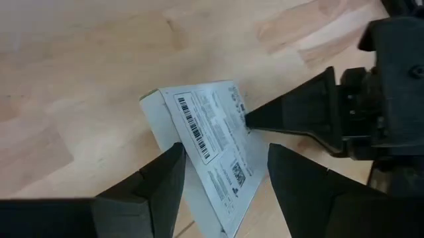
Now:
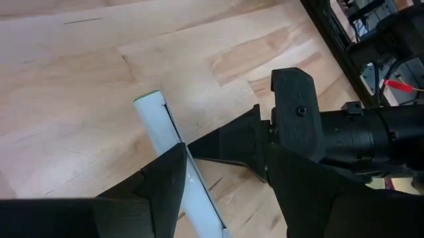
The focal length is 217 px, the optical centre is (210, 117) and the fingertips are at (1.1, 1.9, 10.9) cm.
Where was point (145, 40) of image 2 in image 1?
[191, 4]
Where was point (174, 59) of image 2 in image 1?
[221, 24]
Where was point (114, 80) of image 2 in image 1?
[160, 45]
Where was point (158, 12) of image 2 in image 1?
out of view
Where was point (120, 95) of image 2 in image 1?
[167, 62]
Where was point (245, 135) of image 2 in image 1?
[313, 103]
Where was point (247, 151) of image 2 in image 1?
[316, 121]
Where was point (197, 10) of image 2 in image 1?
out of view
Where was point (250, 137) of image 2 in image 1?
[319, 105]
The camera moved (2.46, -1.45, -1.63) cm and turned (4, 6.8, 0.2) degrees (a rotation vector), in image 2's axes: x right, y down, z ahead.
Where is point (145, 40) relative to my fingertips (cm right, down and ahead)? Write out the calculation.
In image 1: (191, 4)
Lens distortion: small
With the camera's turn undone = (191, 4) rotated by (-4, -6.8, -0.2) degrees = (165, 21)
Parallax in x = 165 - 145 = 20 px
Pixels from centre = 165 - 210 = -45 px
Depth = (focal length * move right - pixels from centre * move ahead) / parallax = (217 * 2.46 - (-45) * (-1.63)) / 20 = (533.82 - 73.35) / 20 = 460.47 / 20 = 23.0 cm
Right of the camera = (x - centre x) * depth / focal length = (145 - 210) * 23.0 / 217 = -6.9 cm
Down from the camera = (y - centre y) * depth / focal length = (40 - 117) * 23.0 / 217 = -8.2 cm
Offset = (right, down, depth) - fingertips = (-6.9, -8.2, 23.0) - (1.1, 1.9, 10.9) = (-8.0, -10.1, 12.1) cm
Between the fingers? no
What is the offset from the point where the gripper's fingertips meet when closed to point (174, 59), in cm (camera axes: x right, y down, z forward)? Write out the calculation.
In image 1: (221, 24)
Lens distortion: small
With the camera's turn undone = (221, 24) rotated by (-4, -6.8, -0.2) degrees = (195, 41)
Parallax in x = 195 - 174 = 21 px
Pixels from centre = 195 - 210 = -15 px
Depth = (focal length * move right - pixels from centre * move ahead) / parallax = (217 * 2.46 - (-15) * (-1.63)) / 21 = (533.82 - 24.45) / 21 = 509.37 / 21 = 24.3 cm
Right of the camera = (x - centre x) * depth / focal length = (174 - 210) * 24.3 / 217 = -4.0 cm
Down from the camera = (y - centre y) * depth / focal length = (59 - 117) * 24.3 / 217 = -6.5 cm
Offset = (right, down, depth) - fingertips = (-4.0, -6.5, 24.3) - (1.1, 1.9, 10.9) = (-5.1, -8.4, 13.4) cm
Between the fingers? no
